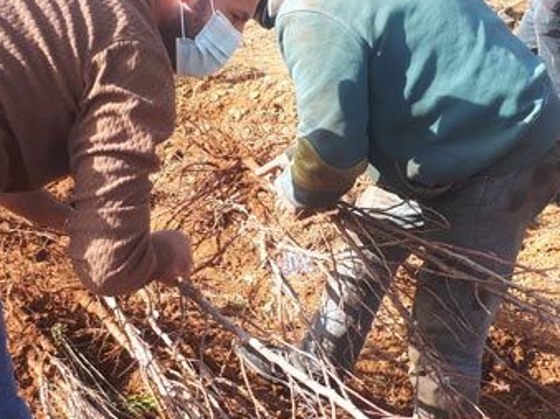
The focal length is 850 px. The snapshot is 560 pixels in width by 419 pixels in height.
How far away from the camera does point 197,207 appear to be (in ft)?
9.06

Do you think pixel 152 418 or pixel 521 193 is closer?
pixel 521 193

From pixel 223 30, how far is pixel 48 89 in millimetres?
405

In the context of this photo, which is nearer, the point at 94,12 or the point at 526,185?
the point at 94,12

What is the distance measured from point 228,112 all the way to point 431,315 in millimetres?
2987

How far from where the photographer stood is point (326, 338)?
2.51m

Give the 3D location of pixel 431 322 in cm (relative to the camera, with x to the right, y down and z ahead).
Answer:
(40, 30, 227)

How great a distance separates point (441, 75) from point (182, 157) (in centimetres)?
186

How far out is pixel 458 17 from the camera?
1887 mm

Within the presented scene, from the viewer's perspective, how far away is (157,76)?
1.43 m

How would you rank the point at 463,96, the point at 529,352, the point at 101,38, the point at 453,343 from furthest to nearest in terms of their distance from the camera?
the point at 529,352 → the point at 453,343 → the point at 463,96 → the point at 101,38

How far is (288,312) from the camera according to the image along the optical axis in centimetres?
279

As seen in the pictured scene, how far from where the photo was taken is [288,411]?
265cm

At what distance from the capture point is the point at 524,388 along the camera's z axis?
2965 millimetres

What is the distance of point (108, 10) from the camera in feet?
4.59

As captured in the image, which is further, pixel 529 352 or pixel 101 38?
pixel 529 352

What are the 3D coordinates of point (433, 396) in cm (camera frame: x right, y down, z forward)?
(40, 50, 228)

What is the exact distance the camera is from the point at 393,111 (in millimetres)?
1942

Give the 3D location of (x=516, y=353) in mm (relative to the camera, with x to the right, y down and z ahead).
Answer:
(830, 512, 3078)

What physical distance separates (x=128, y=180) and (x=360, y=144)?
26.7 inches

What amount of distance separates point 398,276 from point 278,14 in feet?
3.47

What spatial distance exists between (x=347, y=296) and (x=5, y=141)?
49.1 inches

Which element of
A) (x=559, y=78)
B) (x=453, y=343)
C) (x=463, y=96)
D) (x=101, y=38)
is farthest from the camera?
(x=559, y=78)
